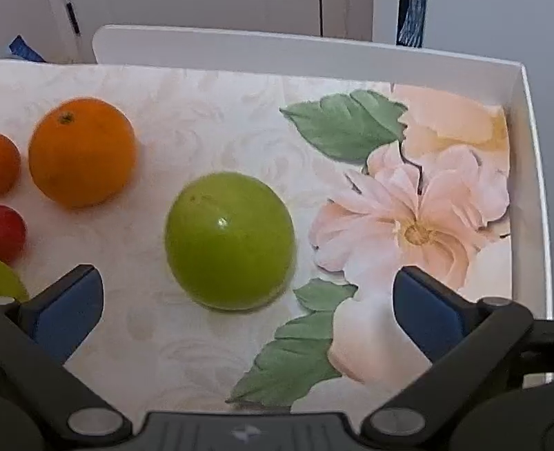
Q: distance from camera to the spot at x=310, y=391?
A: 19.3 cm
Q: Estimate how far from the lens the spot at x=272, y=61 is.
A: 29.4 cm
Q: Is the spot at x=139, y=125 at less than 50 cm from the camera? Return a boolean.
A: true
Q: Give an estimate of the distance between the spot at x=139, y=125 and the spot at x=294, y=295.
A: 14.7 cm
